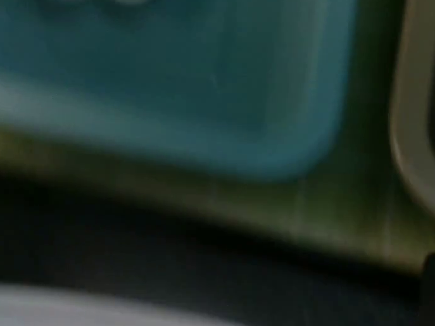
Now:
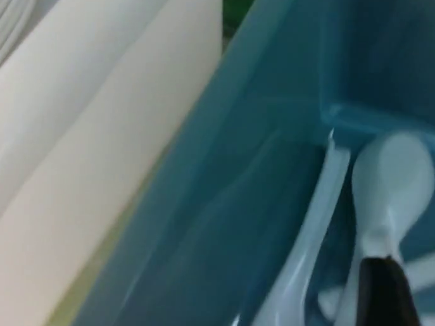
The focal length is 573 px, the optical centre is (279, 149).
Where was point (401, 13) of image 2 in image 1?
out of view
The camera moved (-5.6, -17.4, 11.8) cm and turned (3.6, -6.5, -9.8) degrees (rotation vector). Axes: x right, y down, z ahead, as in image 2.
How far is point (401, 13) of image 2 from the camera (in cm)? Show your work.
Match in image 1: out of view, so can't triangulate
Depth by eye ≈ 24.0 cm
